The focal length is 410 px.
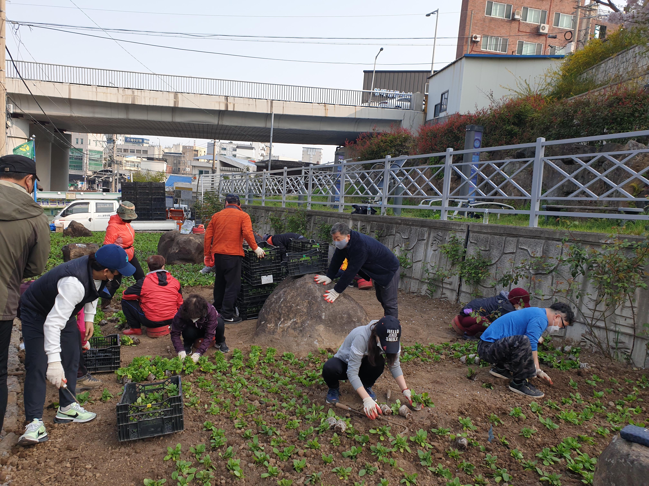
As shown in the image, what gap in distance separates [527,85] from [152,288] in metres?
17.0

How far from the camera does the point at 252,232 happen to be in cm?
645

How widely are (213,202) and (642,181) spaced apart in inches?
660

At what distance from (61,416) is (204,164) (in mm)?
59299

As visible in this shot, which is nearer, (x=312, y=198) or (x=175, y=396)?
(x=175, y=396)

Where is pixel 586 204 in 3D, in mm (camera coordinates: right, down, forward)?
(5587, -823, 8812)

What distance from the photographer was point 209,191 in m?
22.7

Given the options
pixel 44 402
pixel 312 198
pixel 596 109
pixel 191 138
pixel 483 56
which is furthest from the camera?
pixel 191 138

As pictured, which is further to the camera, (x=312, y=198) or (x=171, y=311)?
(x=312, y=198)

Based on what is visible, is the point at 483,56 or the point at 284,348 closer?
the point at 284,348

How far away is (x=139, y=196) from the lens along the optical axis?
64.6ft

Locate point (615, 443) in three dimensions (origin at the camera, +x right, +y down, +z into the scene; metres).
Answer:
(1.77, 1.22, 2.51)

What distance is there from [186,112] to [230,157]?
19.5m

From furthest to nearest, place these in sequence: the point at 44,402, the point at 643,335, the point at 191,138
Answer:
the point at 191,138 > the point at 643,335 > the point at 44,402

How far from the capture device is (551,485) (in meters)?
2.76

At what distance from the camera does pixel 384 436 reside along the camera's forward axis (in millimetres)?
3295

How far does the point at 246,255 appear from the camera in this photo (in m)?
6.59

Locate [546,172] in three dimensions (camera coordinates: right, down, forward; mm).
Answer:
(5209, -1656, 9703)

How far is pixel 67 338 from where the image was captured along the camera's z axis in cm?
345

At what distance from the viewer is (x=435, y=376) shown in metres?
4.43

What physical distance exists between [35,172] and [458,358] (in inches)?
184

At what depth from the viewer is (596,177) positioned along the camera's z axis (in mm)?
5230

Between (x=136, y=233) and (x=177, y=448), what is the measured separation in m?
16.4
